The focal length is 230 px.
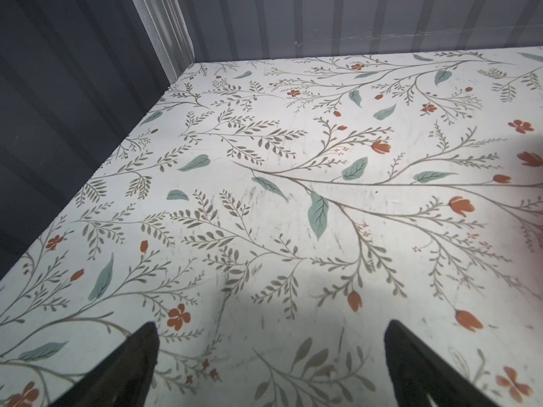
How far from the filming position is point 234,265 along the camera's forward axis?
0.517 ft

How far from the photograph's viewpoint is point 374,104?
0.793ft

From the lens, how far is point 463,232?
0.15 metres

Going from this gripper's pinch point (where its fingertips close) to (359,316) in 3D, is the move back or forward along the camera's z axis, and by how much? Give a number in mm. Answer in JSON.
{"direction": "forward", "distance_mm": 35}

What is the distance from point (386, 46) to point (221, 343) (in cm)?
41.1

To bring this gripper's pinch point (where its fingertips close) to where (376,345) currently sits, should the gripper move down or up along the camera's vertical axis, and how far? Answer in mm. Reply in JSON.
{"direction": "down", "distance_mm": 19}

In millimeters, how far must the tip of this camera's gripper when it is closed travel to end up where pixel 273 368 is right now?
40

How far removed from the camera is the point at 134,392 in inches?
3.16

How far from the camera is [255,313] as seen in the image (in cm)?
13.8

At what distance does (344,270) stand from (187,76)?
34.6 centimetres

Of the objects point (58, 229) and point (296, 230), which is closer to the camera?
point (296, 230)

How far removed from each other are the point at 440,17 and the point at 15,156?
0.51 metres

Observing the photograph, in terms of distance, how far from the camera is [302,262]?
15.2cm

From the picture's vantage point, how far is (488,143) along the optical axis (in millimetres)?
190

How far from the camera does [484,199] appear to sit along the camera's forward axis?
160 mm

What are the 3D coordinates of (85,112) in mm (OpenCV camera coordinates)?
(-227, -104, 278)

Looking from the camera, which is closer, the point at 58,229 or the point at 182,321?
the point at 182,321

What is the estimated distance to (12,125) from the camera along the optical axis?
0.21 meters

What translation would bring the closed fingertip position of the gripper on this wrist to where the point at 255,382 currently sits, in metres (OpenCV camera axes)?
(-0.007, 0.036, 0.024)

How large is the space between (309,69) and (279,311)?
0.29 m

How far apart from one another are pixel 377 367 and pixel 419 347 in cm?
5.0

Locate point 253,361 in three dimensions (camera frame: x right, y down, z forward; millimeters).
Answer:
(-10, 80, 124)

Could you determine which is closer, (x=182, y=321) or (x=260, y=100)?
(x=182, y=321)

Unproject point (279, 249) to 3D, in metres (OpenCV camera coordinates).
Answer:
(0.006, 0.030, 0.160)

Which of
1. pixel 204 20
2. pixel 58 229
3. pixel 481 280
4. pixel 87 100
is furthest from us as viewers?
pixel 204 20

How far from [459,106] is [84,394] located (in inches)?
12.31

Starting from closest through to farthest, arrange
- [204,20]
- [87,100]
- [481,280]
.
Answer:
[481,280] < [87,100] < [204,20]
